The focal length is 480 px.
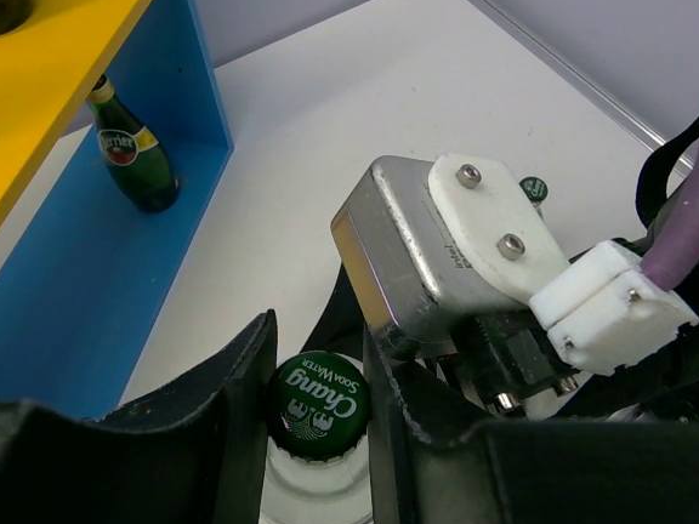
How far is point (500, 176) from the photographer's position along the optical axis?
0.125 meters

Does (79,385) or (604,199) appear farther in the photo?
(604,199)

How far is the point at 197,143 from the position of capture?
65.2 cm

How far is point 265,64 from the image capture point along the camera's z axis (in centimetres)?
73.9

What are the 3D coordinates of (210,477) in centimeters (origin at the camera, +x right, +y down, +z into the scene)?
(-1.9, 3.0, 6.5)

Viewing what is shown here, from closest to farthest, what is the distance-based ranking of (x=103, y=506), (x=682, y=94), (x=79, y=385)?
(x=103, y=506)
(x=79, y=385)
(x=682, y=94)

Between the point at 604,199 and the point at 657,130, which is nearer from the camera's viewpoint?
the point at 604,199

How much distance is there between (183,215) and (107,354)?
0.192m

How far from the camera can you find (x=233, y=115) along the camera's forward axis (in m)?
0.689

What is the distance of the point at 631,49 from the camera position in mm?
719

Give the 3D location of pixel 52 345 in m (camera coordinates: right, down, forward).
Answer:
(-0.333, 0.093, 0.522)

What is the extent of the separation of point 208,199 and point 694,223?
1.902 feet

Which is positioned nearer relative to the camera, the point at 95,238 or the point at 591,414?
the point at 591,414

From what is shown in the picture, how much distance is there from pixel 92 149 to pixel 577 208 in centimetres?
66.3

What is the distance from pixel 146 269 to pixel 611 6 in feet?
2.488

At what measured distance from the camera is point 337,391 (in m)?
0.117

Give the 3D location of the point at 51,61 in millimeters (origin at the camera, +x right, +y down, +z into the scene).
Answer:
(-222, -150, 349)

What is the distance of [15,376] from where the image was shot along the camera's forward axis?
504 millimetres

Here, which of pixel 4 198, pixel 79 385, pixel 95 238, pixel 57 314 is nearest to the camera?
pixel 4 198

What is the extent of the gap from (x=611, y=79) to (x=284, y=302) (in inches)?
25.15

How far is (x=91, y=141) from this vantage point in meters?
0.649

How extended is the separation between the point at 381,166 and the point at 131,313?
20.08 inches

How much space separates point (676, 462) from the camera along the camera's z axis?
1.27 inches
